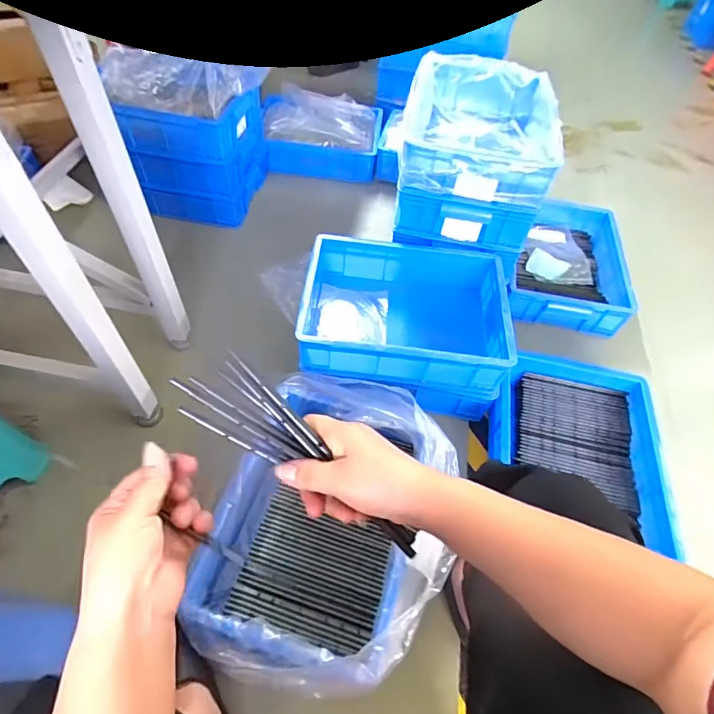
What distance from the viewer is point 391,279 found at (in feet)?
3.476

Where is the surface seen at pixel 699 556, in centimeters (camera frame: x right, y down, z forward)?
(72.6, 42.3, 96.0)

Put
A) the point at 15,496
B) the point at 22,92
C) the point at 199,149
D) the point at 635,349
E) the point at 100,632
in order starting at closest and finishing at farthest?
the point at 100,632, the point at 15,496, the point at 199,149, the point at 635,349, the point at 22,92

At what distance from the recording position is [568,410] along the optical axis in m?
0.988

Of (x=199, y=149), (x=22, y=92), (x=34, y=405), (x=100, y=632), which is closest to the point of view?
(x=100, y=632)

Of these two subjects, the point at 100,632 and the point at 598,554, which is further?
the point at 598,554

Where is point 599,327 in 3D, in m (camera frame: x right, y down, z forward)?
(0.646, -0.079, 1.208)

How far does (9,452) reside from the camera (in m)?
0.797

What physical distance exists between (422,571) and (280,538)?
24.0 cm

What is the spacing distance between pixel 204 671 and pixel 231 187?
3.517 ft

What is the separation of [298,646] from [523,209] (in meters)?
0.916

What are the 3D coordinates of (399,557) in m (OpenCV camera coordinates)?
(0.067, 0.315, 0.713)

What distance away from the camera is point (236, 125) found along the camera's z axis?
1.185m

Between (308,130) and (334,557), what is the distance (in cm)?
128.2

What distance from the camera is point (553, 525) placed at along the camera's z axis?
0.328 meters

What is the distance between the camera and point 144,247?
813 millimetres

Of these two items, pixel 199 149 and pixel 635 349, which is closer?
pixel 199 149

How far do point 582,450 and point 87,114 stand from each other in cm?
103.8

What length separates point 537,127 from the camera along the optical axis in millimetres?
1083

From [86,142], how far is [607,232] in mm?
1368

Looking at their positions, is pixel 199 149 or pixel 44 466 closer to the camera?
pixel 44 466

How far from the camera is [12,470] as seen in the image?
0.806 m

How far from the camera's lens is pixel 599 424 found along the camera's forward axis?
0.978m
